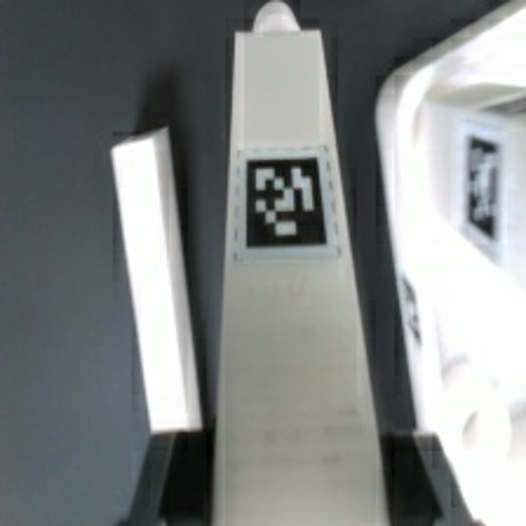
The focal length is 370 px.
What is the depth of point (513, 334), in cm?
23.4
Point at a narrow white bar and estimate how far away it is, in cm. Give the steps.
Position in the image: (153, 282)
Edge pixels: (129, 284), (183, 278)
Apparent size = sqrt((183 - 129)^2 + (284 - 278)^2) = 54 px
Actual size: about 3.0 cm
Distance from the camera = focal length * actual size / apparent size = 370 * 3.0 / 54 = 20.6 cm
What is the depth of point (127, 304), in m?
0.231
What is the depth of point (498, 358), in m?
0.237
